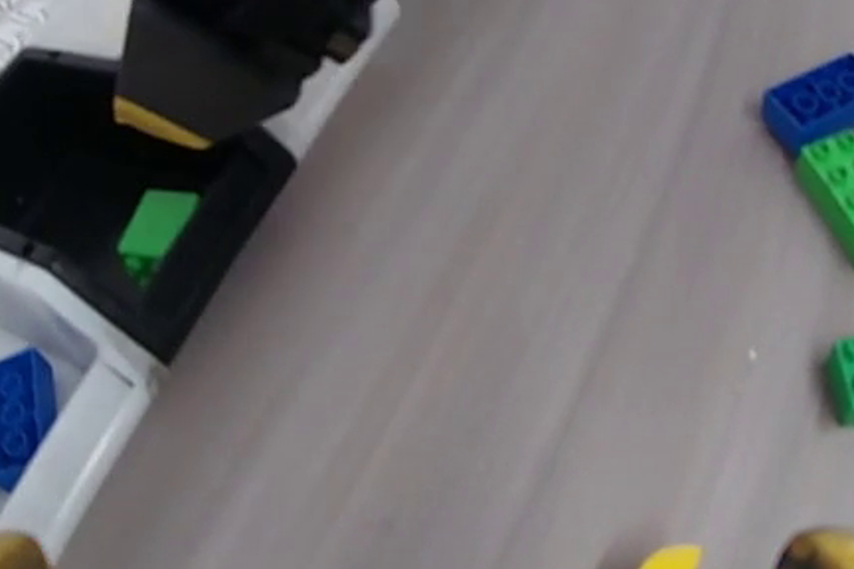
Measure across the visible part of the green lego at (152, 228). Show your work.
Actual size ~ 4.3 cm
Edge pixels: (127, 267), (176, 193)
Size in the image = sqrt((176 - 127)**2 + (267 - 193)**2) = 89 px
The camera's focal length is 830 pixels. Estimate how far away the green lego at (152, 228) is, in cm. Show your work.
Depth = focal length * actual size / size in the image = 830 * 4.3 / 89 = 40.1 cm
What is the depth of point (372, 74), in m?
0.475
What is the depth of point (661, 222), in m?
0.366
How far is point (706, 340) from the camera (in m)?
0.323
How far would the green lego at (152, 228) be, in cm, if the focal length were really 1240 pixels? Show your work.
Depth = focal length * actual size / size in the image = 1240 * 4.3 / 89 = 59.9 cm
